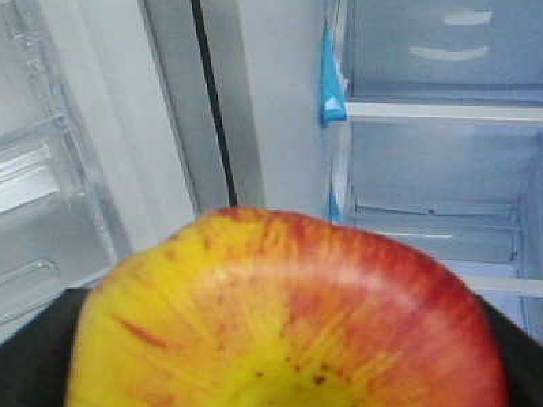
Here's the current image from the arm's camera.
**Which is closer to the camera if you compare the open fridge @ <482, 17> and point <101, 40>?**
Point <101, 40>.

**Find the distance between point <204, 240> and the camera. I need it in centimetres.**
9.2 centimetres.

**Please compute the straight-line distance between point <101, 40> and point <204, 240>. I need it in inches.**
8.3 inches.

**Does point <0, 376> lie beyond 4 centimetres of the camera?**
Yes.

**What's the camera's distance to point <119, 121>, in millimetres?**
307 millimetres.

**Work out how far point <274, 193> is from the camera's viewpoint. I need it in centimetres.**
51.6 centimetres.

